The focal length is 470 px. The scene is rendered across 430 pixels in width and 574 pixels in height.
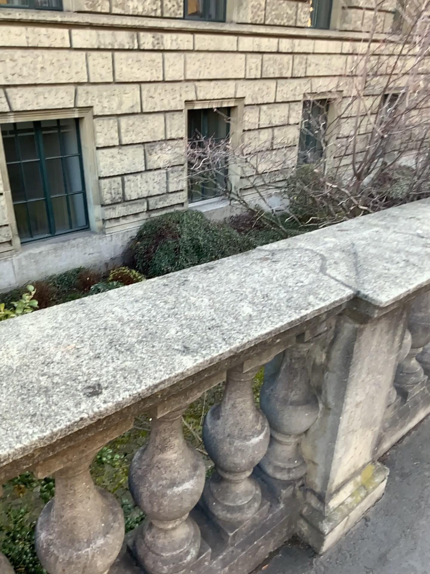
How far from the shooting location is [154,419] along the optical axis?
1.15 meters

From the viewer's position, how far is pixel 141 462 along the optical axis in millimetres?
1191

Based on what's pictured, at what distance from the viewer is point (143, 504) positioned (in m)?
1.23

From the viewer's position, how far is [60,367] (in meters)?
0.78

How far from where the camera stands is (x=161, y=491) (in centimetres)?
118

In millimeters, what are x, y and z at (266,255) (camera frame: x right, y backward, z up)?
(143, -1286, 68)

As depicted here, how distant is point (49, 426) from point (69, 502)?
43cm

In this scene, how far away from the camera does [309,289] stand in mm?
1134

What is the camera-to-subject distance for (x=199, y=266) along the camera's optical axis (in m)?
1.19

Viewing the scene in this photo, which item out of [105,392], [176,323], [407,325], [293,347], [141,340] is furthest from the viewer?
[407,325]

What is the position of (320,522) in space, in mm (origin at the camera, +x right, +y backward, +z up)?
(374, -1664, -851)

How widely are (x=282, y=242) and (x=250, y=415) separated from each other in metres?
0.51

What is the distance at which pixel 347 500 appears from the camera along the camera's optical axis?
1748mm

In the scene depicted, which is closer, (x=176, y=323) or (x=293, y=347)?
(x=176, y=323)

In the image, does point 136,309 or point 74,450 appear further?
point 136,309

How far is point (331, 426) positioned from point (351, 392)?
149 mm

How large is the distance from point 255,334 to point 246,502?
804 millimetres

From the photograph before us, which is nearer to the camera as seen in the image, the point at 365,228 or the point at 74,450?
the point at 74,450

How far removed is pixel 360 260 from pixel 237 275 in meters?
0.39

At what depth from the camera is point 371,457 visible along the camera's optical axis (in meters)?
1.96

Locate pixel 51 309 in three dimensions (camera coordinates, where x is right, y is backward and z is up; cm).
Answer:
(-34, -99, -6)

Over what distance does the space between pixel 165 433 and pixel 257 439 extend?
31 cm

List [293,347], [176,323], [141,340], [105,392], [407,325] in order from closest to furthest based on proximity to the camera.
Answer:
[105,392], [141,340], [176,323], [293,347], [407,325]
